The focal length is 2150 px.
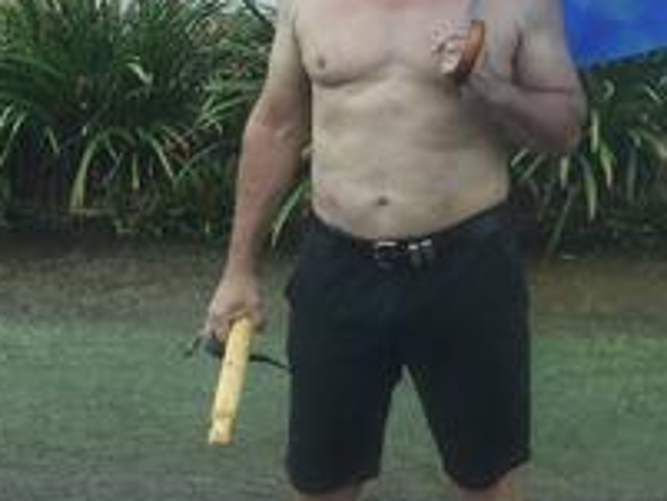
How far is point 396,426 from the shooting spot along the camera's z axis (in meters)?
6.10

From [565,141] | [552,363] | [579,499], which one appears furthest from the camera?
[552,363]

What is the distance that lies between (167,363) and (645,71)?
274cm

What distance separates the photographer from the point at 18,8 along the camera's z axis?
9.11 meters

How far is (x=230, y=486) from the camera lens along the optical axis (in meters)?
5.59

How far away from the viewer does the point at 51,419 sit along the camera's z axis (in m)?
6.20

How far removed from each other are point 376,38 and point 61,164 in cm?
502

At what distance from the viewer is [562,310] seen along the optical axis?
7.49 meters

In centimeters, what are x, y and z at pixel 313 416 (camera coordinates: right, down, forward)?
(-4, 32, 418)

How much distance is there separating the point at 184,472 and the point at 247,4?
12.7 feet

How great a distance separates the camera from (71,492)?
554cm

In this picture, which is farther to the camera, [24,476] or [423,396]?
[24,476]

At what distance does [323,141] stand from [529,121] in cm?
42

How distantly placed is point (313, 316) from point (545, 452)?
1.83m

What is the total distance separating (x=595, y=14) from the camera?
4478 millimetres

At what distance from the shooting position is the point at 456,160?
13.2ft

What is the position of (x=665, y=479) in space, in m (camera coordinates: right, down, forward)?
(0.86, 0.60, 5.56)

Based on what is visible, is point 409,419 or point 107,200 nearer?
point 409,419

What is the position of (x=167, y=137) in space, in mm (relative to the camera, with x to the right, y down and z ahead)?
(-665, -456, 8759)

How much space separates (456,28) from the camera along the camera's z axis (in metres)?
3.94

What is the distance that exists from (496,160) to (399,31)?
324 mm

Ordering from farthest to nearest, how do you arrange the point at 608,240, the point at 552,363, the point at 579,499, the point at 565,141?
1. the point at 608,240
2. the point at 552,363
3. the point at 579,499
4. the point at 565,141

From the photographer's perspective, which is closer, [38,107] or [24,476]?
[24,476]
